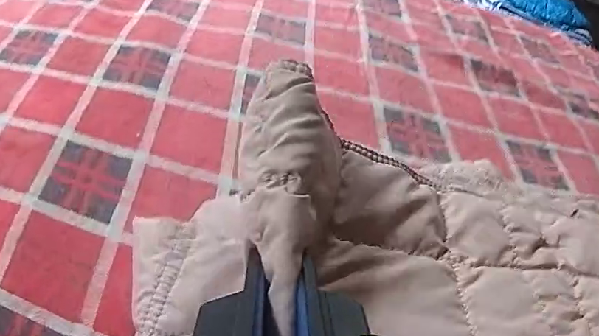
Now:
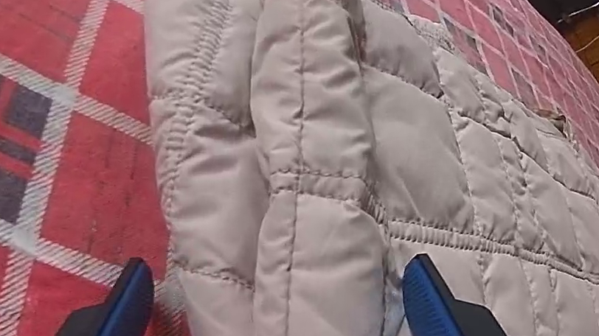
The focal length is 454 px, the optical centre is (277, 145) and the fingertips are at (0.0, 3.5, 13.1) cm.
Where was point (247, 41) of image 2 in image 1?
[206, 265]
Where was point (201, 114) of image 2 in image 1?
out of view
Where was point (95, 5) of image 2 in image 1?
[105, 251]
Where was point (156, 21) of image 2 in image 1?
[135, 263]
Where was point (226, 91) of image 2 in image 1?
[177, 320]
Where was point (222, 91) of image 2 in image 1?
[173, 321]
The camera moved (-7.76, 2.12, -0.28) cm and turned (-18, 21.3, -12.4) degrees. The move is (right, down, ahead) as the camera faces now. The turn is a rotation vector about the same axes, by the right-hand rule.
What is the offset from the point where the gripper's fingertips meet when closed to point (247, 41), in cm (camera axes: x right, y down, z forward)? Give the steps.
Match in image 1: (206, 265)
Lens distortion: small
Without the rotation = (206, 265) rotated by (18, -21.3, 12.4) degrees = (6, 86)
Disparity in x = 6 - 247 = -241 px
Pixels from centre = 6 - 277 = -271 px
Depth = (focal length * move right - pixels from centre * move ahead) / disparity = (454 * (-7.76) - (-271) * (-0.28)) / (-241) = (-3523.04 - 75.88) / (-241) = -3598.92 / (-241) = 14.9 cm
Right of the camera = (x - centre x) * depth / focal length = (247 - 277) * 14.9 / 454 = -1.0 cm
Down from the camera = (y - centre y) * depth / focal length = (41 - 145) * 14.9 / 454 = -3.4 cm
Offset = (right, down, depth) - fingertips = (-1.0, -3.4, 14.9) - (0.0, 3.5, 13.1) = (-1.0, -6.9, 1.8) cm
Between the fingers? no
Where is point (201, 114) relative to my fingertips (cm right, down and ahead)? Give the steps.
Match in image 1: out of view, so can't triangulate
Estimated depth ~ 12.1 cm
Right of the camera = (x - centre x) * depth / focal length = (201 - 277) * 12.1 / 454 = -2.0 cm
Down from the camera = (y - centre y) * depth / focal length = (114 - 145) * 12.1 / 454 = -0.8 cm
Offset = (right, down, depth) - fingertips = (-2.0, -0.8, 12.1) - (0.0, 3.5, 13.1) = (-2.0, -4.3, -1.0) cm
Between the fingers? no
